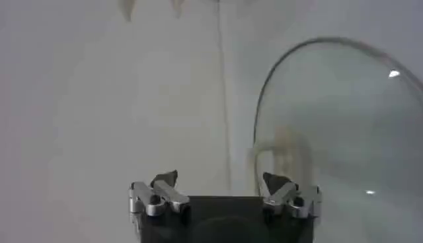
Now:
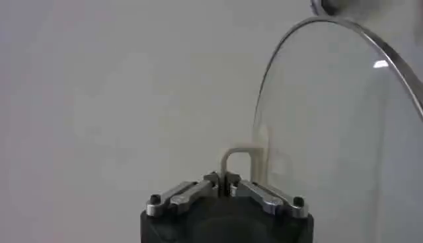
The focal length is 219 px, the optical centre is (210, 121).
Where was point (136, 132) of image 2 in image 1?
out of view
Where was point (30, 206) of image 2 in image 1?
out of view
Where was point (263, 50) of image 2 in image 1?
[101, 34]
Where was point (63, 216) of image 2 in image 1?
out of view
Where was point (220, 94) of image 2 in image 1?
[60, 83]
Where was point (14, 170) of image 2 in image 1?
out of view
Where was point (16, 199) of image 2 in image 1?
out of view
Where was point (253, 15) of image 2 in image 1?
out of view
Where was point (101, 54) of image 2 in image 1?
out of view
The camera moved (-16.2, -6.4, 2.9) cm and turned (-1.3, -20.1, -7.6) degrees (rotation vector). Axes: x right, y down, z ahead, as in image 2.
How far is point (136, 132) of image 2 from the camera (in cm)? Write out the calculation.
Match in image 1: out of view, so can't triangulate
Depth by eye: about 58.7 cm
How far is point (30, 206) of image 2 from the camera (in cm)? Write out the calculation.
Match in image 1: out of view, so can't triangulate
Depth by eye: about 66.3 cm
